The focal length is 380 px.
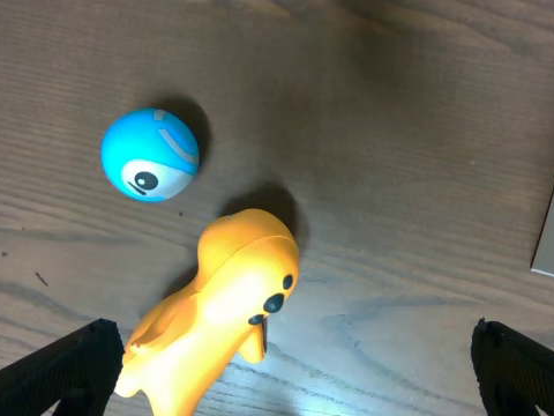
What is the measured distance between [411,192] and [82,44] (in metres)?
0.264

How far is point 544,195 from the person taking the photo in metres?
0.259

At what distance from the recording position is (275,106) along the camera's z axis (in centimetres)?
27.1

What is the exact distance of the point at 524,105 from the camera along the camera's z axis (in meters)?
0.260

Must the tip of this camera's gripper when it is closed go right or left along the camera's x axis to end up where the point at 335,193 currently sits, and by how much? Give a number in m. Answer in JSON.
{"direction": "right", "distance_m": 0.039}

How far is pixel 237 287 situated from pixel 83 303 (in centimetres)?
14.5

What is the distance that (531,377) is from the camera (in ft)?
0.223

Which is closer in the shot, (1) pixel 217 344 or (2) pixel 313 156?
(1) pixel 217 344

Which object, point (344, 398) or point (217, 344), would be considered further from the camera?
point (344, 398)

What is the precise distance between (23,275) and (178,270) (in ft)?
0.385

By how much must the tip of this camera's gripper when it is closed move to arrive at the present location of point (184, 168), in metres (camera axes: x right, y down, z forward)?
(-0.060, -0.058, 0.138)

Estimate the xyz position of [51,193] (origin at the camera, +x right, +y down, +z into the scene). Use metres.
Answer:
(-0.167, -0.011, 0.283)

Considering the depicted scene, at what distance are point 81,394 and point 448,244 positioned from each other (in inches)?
9.68

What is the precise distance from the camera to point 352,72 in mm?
268

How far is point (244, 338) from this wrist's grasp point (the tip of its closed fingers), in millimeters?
138

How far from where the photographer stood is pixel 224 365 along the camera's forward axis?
22.7cm

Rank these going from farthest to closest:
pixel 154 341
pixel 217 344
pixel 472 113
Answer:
pixel 472 113 → pixel 217 344 → pixel 154 341

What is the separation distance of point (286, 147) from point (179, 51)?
10.5 centimetres

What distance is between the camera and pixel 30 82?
0.283 metres

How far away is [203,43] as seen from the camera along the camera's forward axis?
0.900 ft

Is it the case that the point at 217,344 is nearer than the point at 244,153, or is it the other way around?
the point at 217,344

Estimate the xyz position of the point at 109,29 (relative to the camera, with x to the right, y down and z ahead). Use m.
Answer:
(-0.123, -0.131, 0.279)

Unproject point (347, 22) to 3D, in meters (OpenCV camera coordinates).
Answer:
(0.051, -0.134, 0.267)

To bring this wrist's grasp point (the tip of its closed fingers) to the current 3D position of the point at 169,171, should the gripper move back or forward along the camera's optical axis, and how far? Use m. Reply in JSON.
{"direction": "forward", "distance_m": 0.131}

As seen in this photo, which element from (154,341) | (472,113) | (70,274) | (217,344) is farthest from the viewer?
(70,274)

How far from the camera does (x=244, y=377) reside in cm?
27.6

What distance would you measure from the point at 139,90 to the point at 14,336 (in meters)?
0.207
